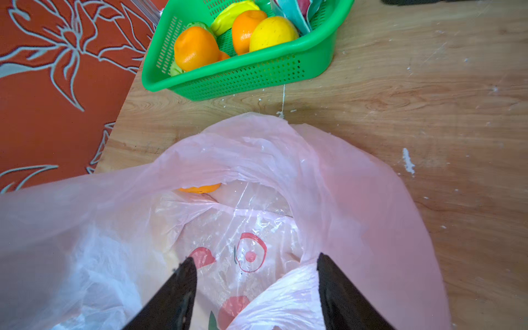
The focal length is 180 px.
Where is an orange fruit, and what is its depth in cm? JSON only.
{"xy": [197, 52], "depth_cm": 28.7}
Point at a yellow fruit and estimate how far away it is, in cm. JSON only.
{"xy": [275, 31], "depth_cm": 25.0}
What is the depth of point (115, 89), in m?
0.612
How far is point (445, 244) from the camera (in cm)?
17.2
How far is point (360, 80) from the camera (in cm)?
25.6
